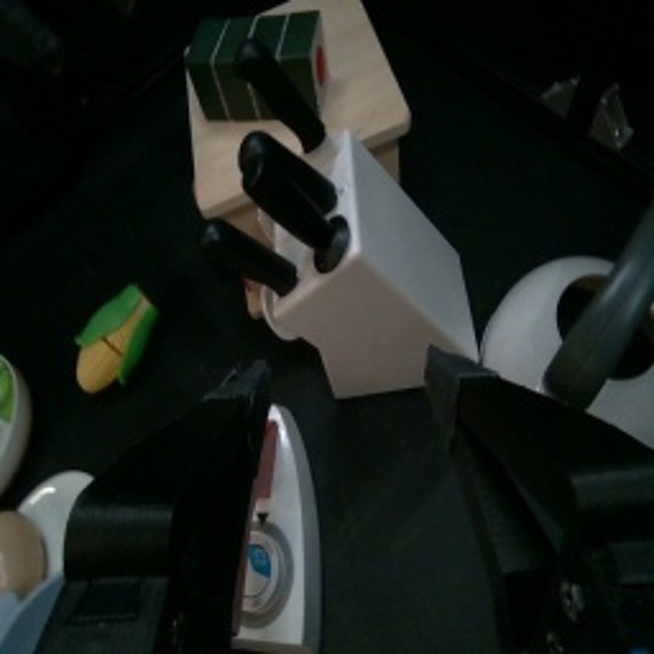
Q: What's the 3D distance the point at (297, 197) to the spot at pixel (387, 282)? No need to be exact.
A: approximately 6 cm
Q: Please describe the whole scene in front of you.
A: A white block holding several black-handled knives stands on a dark surface, with a light wooden stand behind it carrying a dark green block with white lines. A toy corn cob lies to the left, and a rounded white container with a dark handle is on the right. Two black gripper fingers reach in from the bottom, with part of a white and grey object visible beside the left one.
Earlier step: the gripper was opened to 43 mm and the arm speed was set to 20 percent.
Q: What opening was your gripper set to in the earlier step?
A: 43 mm
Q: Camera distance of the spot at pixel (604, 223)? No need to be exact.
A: approximately 32 cm
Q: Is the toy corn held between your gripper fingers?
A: No, the toy corn is lying on the dark surface away from the gripper fingers.
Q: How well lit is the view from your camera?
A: Dim, with a very dark background
